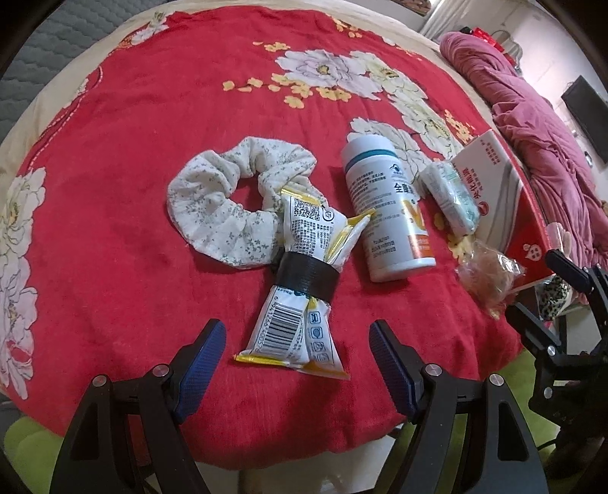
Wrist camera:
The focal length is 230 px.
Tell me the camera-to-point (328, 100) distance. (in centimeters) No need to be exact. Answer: 22
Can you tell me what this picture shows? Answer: A robot gripper is reaching over a red flowered cloth that holds a banded snack packet, a pale scrunchie, a white bottle, a small pale pack, a crumpled clear wrapper and a red and white box.
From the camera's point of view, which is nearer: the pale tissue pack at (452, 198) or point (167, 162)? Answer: point (167, 162)
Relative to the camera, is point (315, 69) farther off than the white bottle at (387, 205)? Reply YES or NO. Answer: YES
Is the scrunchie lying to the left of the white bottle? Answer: Yes, the scrunchie is to the left of the white bottle.
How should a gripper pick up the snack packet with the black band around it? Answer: Grip it gently around the black band in the middle so the wrapper and its contents aren't crushed.
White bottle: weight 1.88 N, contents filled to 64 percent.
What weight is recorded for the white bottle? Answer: 1.88 N
